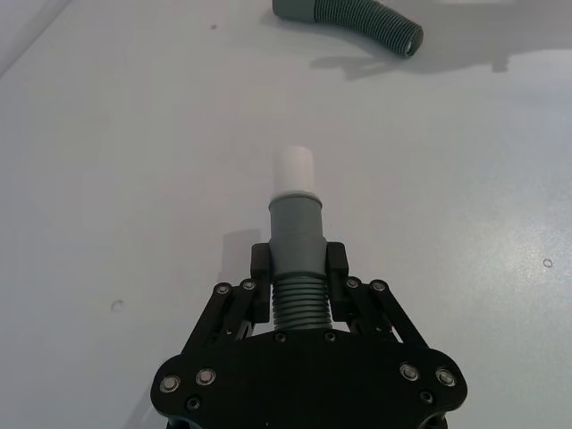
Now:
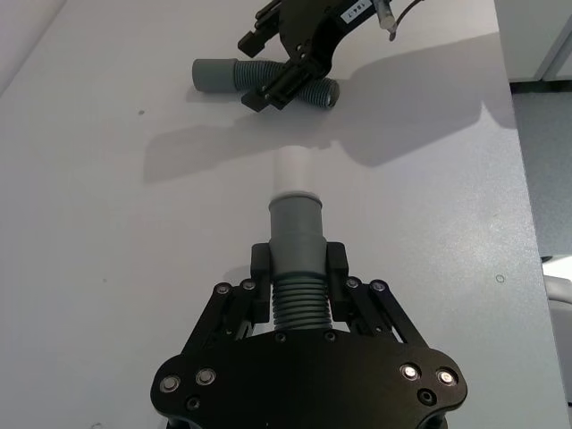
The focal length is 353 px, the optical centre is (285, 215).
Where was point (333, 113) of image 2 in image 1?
[412, 62]
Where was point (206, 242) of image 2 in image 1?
[255, 162]
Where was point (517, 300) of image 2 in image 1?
[560, 288]
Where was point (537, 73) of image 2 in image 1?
out of view
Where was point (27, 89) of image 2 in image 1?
out of view
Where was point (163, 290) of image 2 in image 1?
[205, 195]
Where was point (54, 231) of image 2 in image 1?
[115, 121]
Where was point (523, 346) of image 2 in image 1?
[554, 332]
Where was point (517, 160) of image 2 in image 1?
out of view
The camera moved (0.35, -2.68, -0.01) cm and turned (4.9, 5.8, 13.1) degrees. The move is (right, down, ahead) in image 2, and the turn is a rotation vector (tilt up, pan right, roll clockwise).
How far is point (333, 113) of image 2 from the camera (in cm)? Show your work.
Match in image 1: (412, 62)
Lens distortion: small
Without the rotation = (412, 62) rotated by (-4.9, -5.8, -13.1) degrees = (338, 81)
Shift in y = 81 - 113 = -32 px
Pixels from centre = 81 - 215 = -134 px
Depth = (focal length * move down - pixels from centre * move ahead) / shift = (353 * (-2.68) - (-134) * (-0.01)) / (-32) = (-946.04 - 1.34) / (-32) = -947.38 / (-32) = 29.6 cm
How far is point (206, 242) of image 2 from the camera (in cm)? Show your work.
Match in image 1: (255, 162)
Lens distortion: small
Without the rotation = (255, 162) rotated by (-4.9, -5.8, -13.1) degrees = (211, 204)
Shift in y = 204 - 242 = -38 px
Pixels from centre = 204 - 215 = -11 px
Depth = (focal length * move down - pixels from centre * move ahead) / shift = (353 * (-2.68) - (-11) * (-0.01)) / (-38) = (-946.04 - 0.11) / (-38) = -946.15 / (-38) = 24.9 cm
